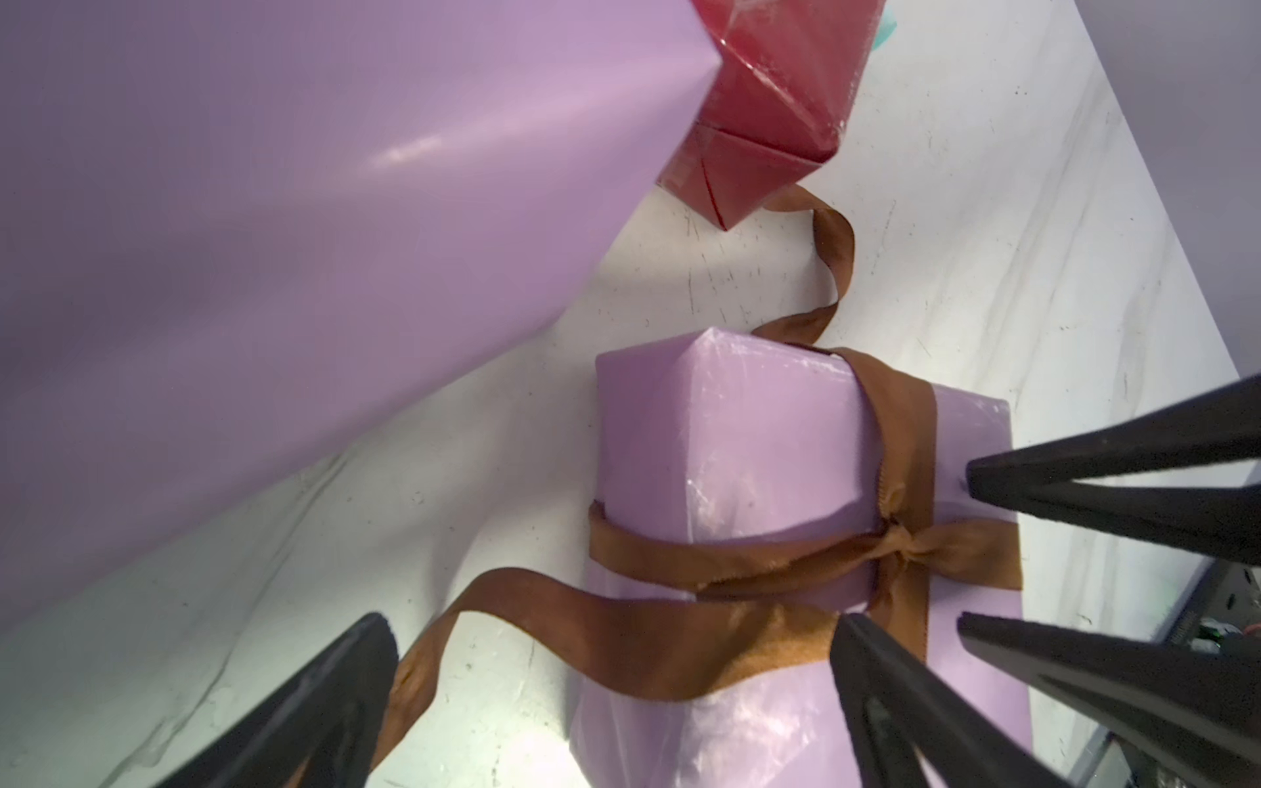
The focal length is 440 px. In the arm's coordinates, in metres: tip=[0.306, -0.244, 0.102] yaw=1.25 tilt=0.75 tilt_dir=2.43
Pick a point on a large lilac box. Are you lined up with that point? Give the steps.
Large lilac box: at (737, 433)
Where the gripper would land, going straight down: (588, 608)
Offset right in the image ≈ 0.033 m
Offset up in the image ≈ 0.043 m
Image right, in the arm's axes = (cos(yaw), sin(yaw)) = (cos(1.25), sin(1.25)) = (0.315, 0.949)
Image up, in the arm's axes = (-sin(yaw), cos(yaw)) = (-0.949, 0.315)
Move = offset right * image right + offset up * image up = 0.033 * (0.315, 0.949) + 0.043 * (-0.949, 0.315) = (-0.030, 0.045) m
Target = tip + move = (0.306, -0.244) + (-0.030, 0.045) = (0.276, -0.199) m
Distance to move = sqrt((-0.030)^2 + 0.045^2) = 0.054 m
Lined up (within 0.02 m)? 0.054 >= 0.02, so no
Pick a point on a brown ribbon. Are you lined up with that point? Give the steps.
Brown ribbon: at (654, 649)
Where the gripper would land, going straight down: (588, 608)
Offset right in the image ≈ 0.012 m
Offset up in the image ≈ -0.007 m
Image right, in the arm's axes = (cos(yaw), sin(yaw)) = (cos(1.25), sin(1.25)) = (0.315, 0.949)
Image up, in the arm's axes = (-sin(yaw), cos(yaw)) = (-0.949, 0.315)
Move = offset right * image right + offset up * image up = 0.012 * (0.315, 0.949) + (-0.007) * (-0.949, 0.315) = (0.010, 0.009) m
Target = tip + move = (0.306, -0.244) + (0.010, 0.009) = (0.316, -0.235) m
Distance to move = sqrt(0.010^2 + 0.009^2) = 0.013 m
Lined up (within 0.02 m)? 0.013 < 0.02, so yes
